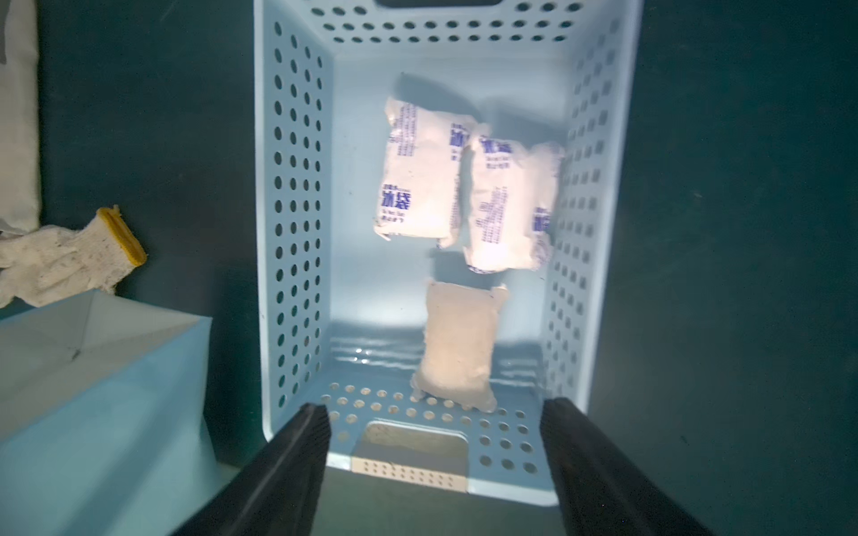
> Side of the basket at column 297, row 194 with respect to the end effector: left or right?
A) left
B) right
A
> What forward distance along the approach axis separates the fingertips from the basket at column 297, row 194?
A) 278 millimeters
B) 160 millimeters
B
